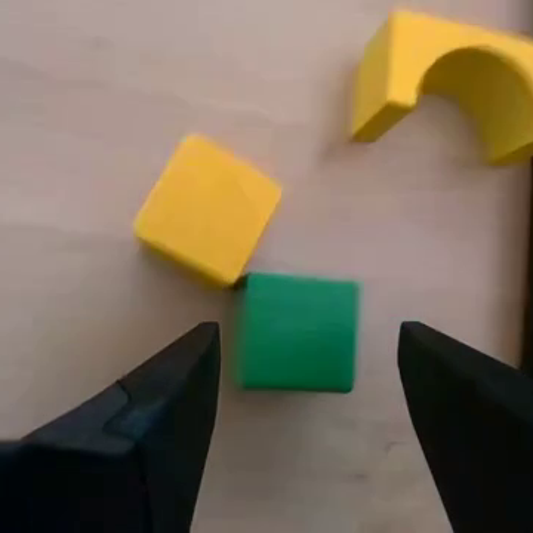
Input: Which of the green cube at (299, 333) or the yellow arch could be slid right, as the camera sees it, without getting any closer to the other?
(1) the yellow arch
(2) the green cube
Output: (1)
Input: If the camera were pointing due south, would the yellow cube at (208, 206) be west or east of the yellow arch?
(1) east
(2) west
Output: (1)
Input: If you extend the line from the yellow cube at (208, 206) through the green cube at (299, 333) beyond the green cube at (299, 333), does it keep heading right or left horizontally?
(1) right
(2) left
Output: (1)
